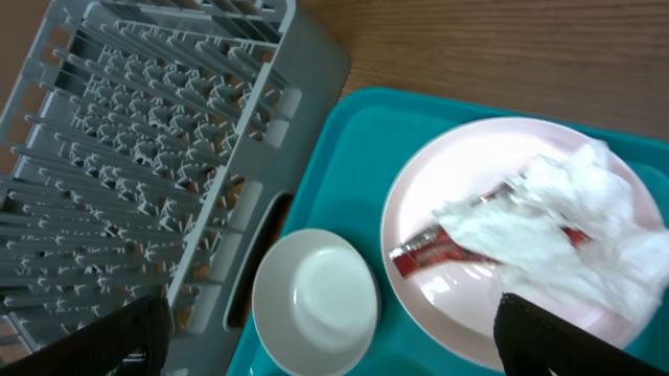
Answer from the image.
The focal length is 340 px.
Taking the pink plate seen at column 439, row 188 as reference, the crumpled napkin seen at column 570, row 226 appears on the right side in the photo.
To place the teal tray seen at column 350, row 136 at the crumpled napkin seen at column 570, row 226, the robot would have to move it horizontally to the right in the image.
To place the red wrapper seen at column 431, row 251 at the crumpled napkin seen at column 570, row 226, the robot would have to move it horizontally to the right in the image.
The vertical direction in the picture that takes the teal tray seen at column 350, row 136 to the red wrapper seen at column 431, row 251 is down.
